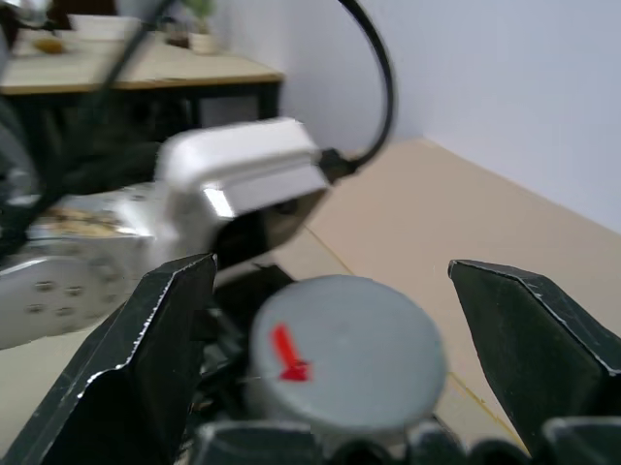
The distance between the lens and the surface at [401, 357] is 0.10 meters.
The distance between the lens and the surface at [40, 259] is 0.14 meters.
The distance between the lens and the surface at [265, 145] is 0.11 meters.
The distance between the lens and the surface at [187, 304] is 0.08 meters.
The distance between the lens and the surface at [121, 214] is 0.16 meters.
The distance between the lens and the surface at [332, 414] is 0.08 meters.
